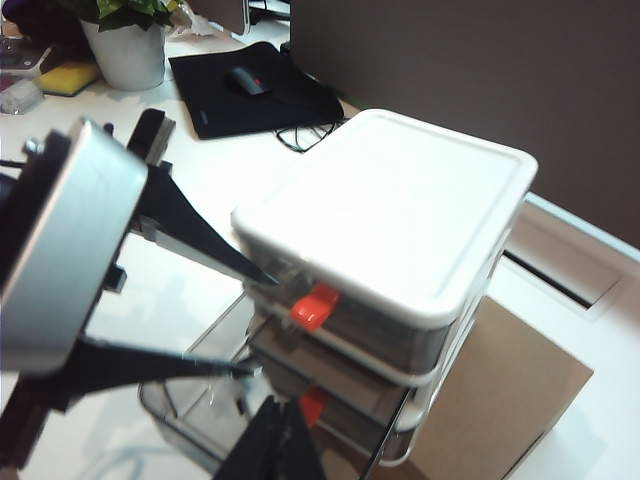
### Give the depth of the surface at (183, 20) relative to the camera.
1191 mm

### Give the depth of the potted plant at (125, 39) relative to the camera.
858 mm

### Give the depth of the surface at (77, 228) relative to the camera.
124 mm

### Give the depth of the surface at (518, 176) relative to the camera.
293 mm

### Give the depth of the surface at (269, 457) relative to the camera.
85 mm

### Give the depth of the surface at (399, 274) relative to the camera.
224 mm

